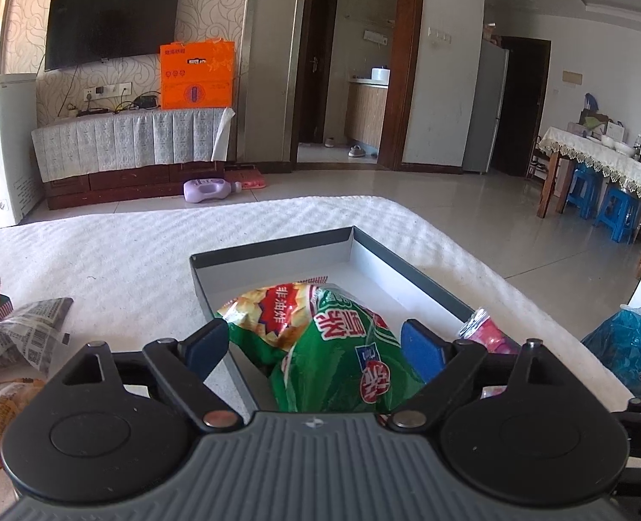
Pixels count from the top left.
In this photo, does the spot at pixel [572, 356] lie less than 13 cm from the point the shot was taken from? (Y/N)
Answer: N
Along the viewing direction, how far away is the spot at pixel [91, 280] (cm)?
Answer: 26.9 cm
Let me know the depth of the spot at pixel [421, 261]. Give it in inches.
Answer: 14.6 in
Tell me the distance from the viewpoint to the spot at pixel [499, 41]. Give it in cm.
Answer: 248.8 cm
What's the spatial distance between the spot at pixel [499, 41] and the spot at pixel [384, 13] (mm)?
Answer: 1420 mm
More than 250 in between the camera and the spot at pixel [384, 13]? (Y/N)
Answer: N
